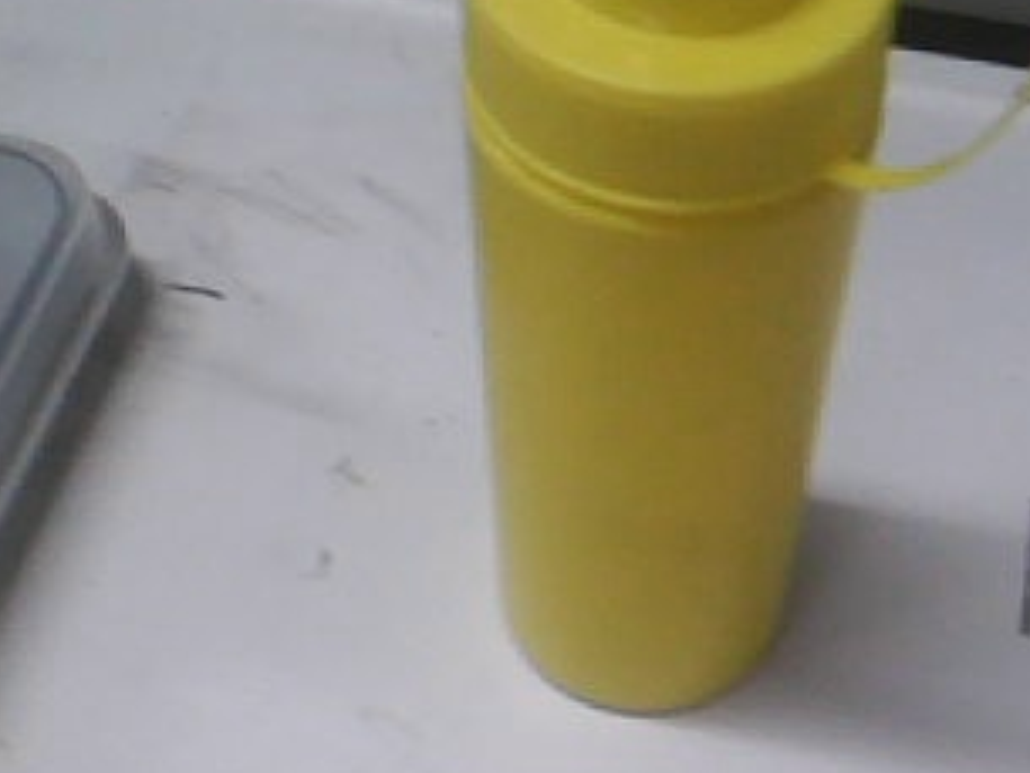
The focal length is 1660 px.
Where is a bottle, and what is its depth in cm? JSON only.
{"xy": [677, 1], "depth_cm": 21.2}
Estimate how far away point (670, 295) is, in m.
0.240
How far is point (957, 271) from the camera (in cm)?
42.1
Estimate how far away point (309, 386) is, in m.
0.394
